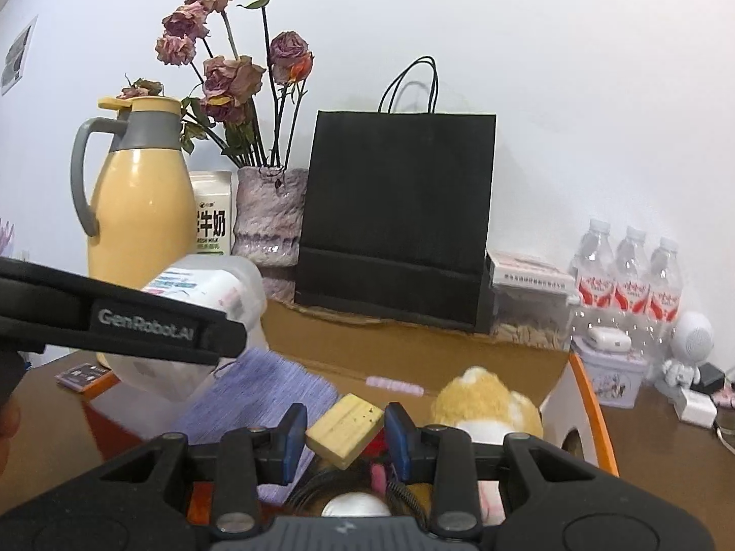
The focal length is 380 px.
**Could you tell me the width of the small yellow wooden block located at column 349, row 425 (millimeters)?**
20 mm.

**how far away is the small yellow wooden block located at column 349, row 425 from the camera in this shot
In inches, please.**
5.5 in.

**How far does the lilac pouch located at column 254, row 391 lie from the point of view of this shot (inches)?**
10.5 in.

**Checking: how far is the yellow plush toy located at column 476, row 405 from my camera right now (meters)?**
0.217 m.

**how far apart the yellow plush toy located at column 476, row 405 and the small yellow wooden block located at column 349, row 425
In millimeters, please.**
110 mm.

